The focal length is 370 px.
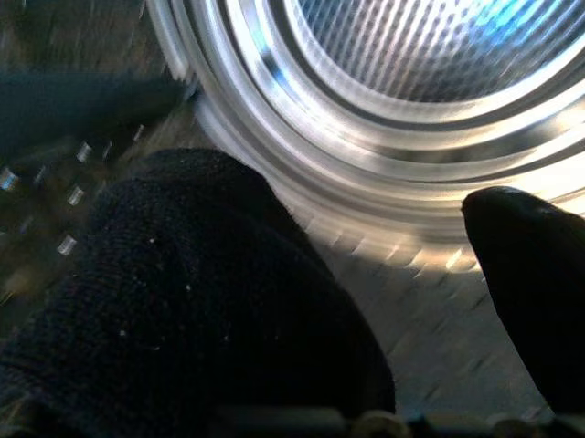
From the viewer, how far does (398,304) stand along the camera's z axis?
33.7cm

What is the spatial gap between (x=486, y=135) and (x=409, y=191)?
0.098m

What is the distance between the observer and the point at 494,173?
14.84 inches

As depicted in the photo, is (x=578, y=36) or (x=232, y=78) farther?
(x=232, y=78)

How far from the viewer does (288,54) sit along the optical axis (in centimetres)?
45.1

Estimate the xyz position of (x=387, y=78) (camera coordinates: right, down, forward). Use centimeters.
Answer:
(11.0, -15.8, 42.6)

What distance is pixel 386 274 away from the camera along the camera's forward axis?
36.5 cm

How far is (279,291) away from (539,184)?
36.0 cm

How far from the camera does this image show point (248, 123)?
459 millimetres

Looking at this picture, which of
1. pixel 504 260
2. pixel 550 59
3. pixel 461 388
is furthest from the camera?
pixel 550 59

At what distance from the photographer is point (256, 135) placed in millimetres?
462

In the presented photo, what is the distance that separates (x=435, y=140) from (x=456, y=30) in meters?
0.114

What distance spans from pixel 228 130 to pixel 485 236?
1.303ft

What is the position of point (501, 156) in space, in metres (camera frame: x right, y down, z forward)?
(0.218, -0.060, 0.382)

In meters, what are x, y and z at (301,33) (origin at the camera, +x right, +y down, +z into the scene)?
(0.011, -0.217, 0.440)

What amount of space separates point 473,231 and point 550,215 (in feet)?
0.087

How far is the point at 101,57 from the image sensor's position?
381mm

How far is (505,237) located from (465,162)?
349 millimetres

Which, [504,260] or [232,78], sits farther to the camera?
[232,78]

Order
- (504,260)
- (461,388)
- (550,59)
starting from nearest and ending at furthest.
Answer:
1. (504,260)
2. (461,388)
3. (550,59)

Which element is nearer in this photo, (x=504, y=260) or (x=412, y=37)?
(x=504, y=260)

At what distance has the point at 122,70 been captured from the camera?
397 mm

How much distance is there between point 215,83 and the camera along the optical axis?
0.441 metres
